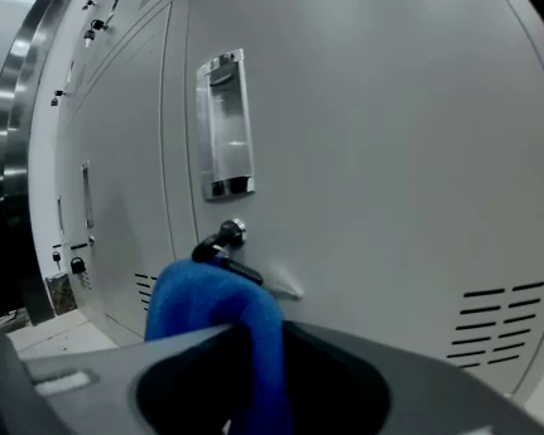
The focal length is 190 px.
The range from the camera to the point at (193, 283) is 101 mm.
The range from the camera to the cloth @ (264, 342) is 92 mm.
The range from the camera to the point at (340, 243) is 102 mm.
